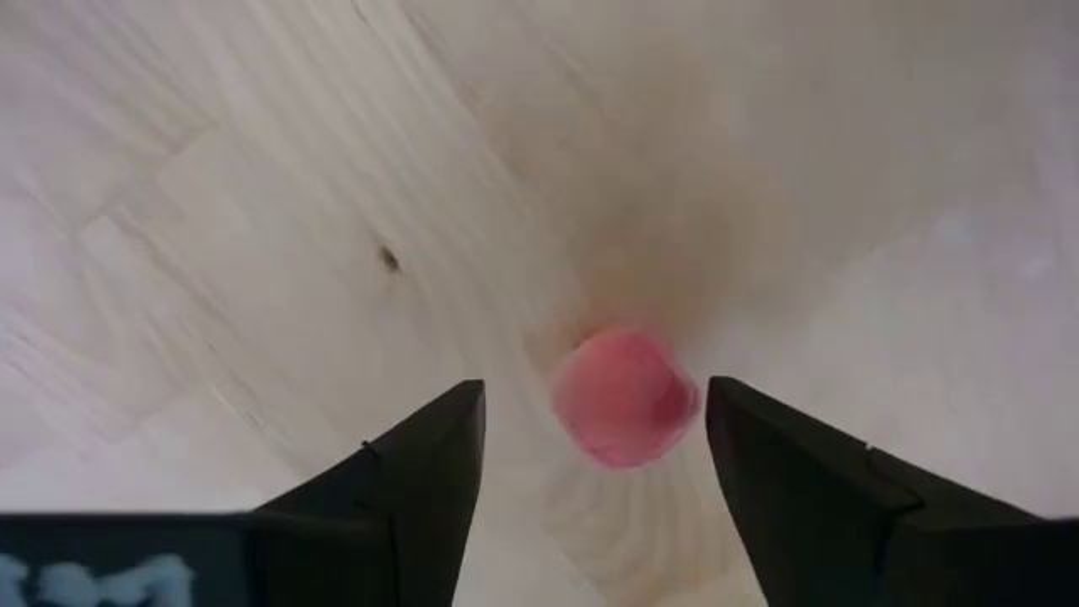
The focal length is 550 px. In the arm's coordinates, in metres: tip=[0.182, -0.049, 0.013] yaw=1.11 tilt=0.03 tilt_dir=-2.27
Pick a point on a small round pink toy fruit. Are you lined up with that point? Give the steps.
Small round pink toy fruit: pixel (628, 405)
Spot straight below the gripper: (591, 375)
Error right in the picture ≈ 0.008 m
Error up in the picture ≈ -0.004 m
Picture right, in the arm's axes = (cos(yaw), sin(yaw)) = (cos(1.11), sin(1.11)) = (0.445, 0.896)
Picture up, in the arm's axes = (-sin(yaw), cos(yaw)) = (-0.896, 0.445)
Move = error right · picture right + error up · picture up = 0.008 · (0.445, 0.896) + (-0.004) · (-0.896, 0.445) = (0.007, 0.005) m
Goal = tip + move = (0.182, -0.049) + (0.007, 0.005) = (0.189, -0.044) m
Distance to move = √(0.007² + 0.005²) = 0.009 m
Lined up (within 0.02 m)? 0.009 < 0.02, so yes
